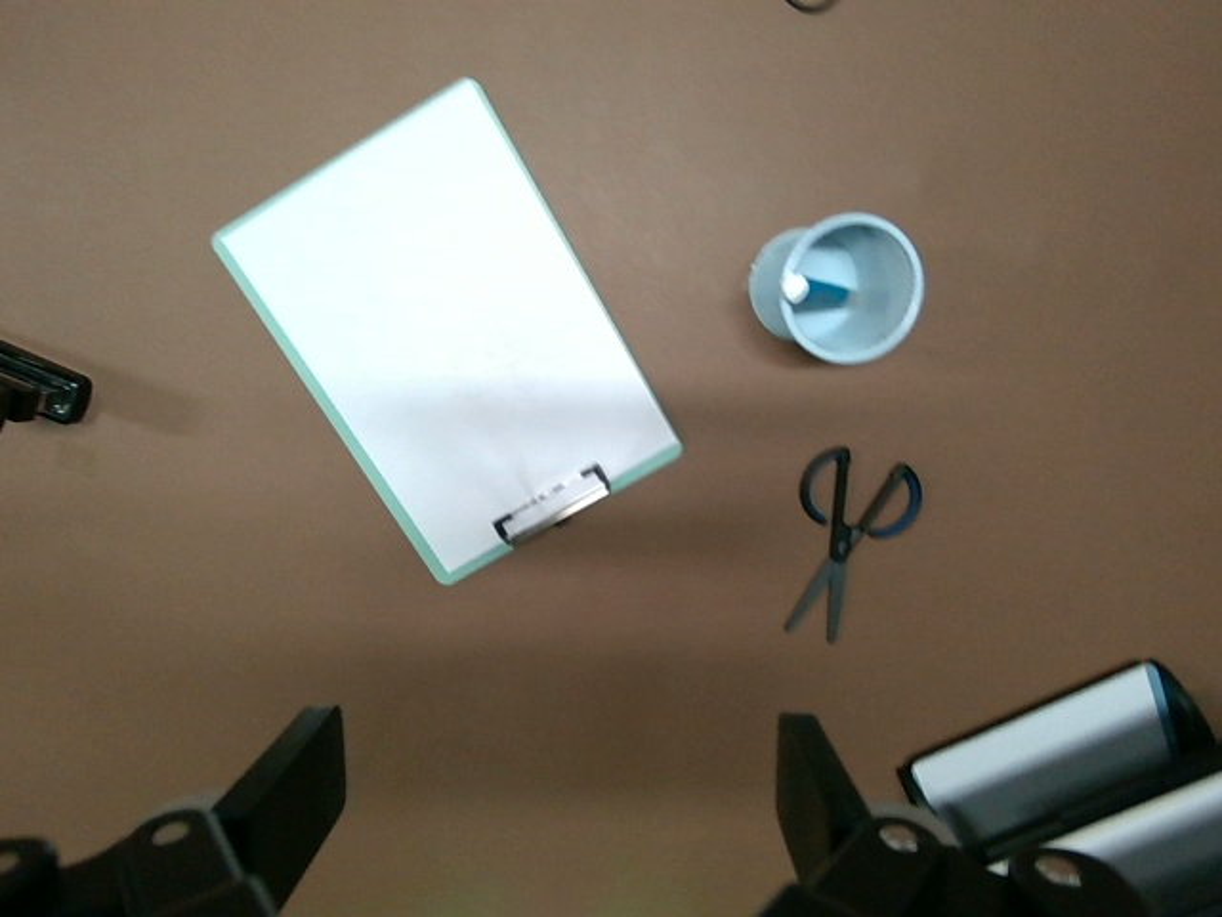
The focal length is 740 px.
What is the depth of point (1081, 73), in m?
0.524
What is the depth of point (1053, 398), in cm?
57.6
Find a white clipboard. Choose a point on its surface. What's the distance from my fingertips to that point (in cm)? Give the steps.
Where the fingertips would meet: pixel (567, 731), depth ≈ 16.4 cm
White clipboard: pixel (413, 276), depth ≈ 53.7 cm
Ahead = object depth - fingertip depth = 53.7 - 16.4 = 37.3 cm
Right of the fingertips ≈ -13.6 cm
Down from the fingertips ≈ -19.5 cm
Distance = √(ahead² + right² + down²) = √(37.3² + (-13.6)² + (-19.5)²) = 44.2 cm
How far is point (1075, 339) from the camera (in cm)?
56.6
